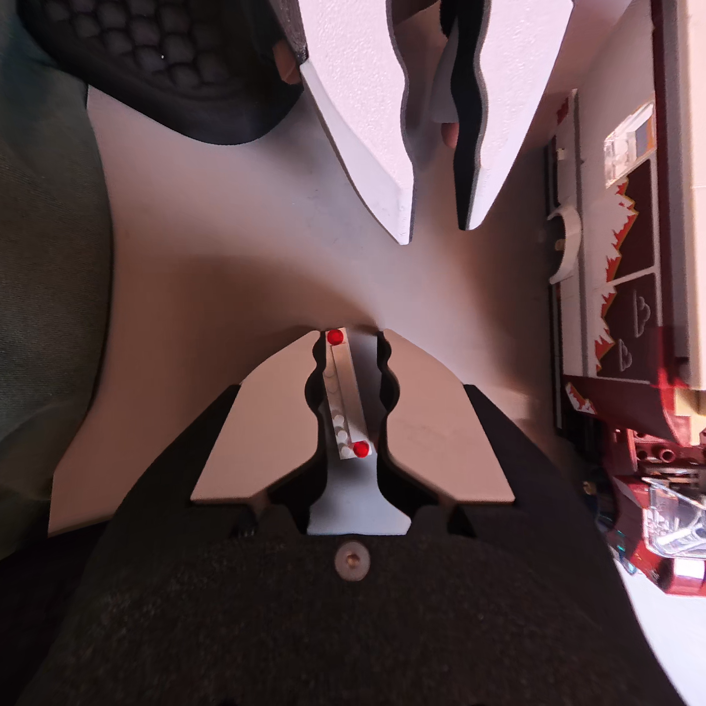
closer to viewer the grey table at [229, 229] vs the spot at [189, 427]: spot at [189, 427]
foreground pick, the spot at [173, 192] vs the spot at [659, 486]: spot at [659, 486]
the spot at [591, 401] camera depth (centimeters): 11.1
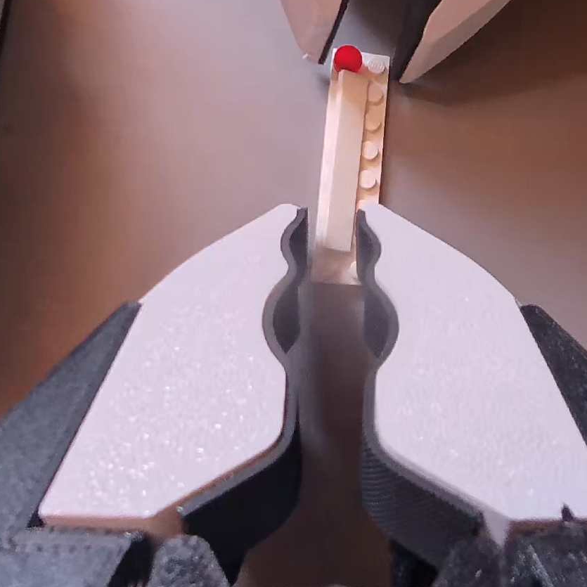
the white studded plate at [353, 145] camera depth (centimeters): 14.8
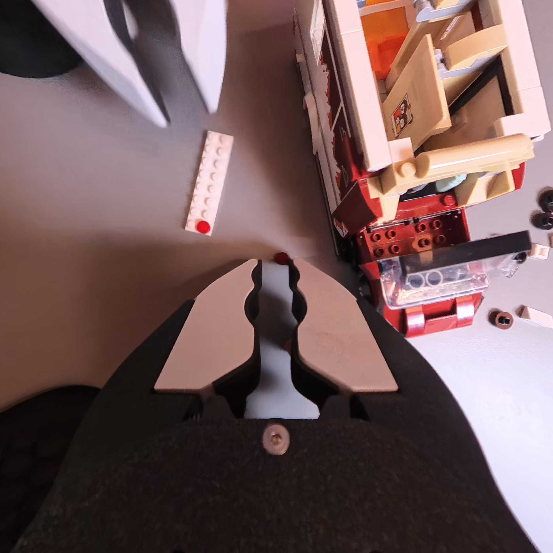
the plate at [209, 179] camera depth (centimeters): 14.7
